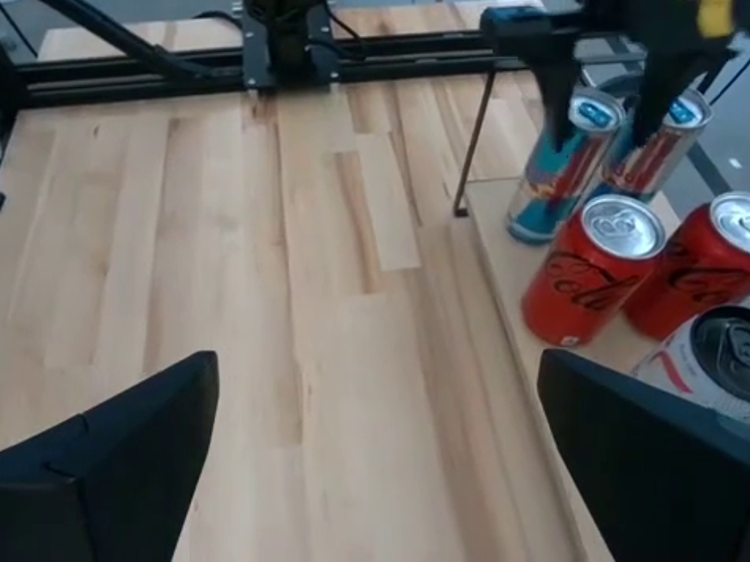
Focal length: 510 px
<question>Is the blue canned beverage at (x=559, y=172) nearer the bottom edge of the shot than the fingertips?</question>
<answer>No.</answer>
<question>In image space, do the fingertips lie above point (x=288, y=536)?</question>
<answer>Yes.</answer>
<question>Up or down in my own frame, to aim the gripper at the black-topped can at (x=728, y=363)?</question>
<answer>For pointing at the black-topped can at (x=728, y=363), the required vertical shift in the gripper frame is down.</answer>
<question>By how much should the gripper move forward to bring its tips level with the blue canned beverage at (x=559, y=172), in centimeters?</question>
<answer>It's 31.0 cm.</answer>
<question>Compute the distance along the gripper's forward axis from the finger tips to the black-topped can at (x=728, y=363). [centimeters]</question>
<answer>12.0 cm ahead.</answer>
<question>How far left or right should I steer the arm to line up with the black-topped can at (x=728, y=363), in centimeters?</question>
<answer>18.0 cm to the right to line up with the black-topped can at (x=728, y=363).</answer>
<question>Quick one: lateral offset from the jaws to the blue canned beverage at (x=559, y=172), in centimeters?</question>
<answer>16.5 cm to the right, approximately.</answer>
